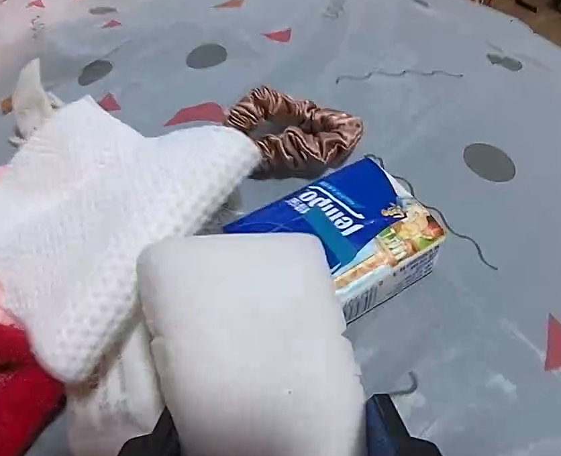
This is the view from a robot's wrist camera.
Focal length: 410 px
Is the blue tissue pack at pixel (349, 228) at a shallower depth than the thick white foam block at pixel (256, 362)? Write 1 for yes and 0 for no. 0
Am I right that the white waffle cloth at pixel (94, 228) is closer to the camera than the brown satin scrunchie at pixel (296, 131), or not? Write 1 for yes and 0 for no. 1
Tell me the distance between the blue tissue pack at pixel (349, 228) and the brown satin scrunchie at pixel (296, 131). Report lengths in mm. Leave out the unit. 65
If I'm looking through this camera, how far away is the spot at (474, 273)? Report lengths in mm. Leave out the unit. 167
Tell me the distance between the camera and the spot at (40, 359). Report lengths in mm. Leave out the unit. 111
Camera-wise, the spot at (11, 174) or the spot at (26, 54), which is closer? spot at (11, 174)
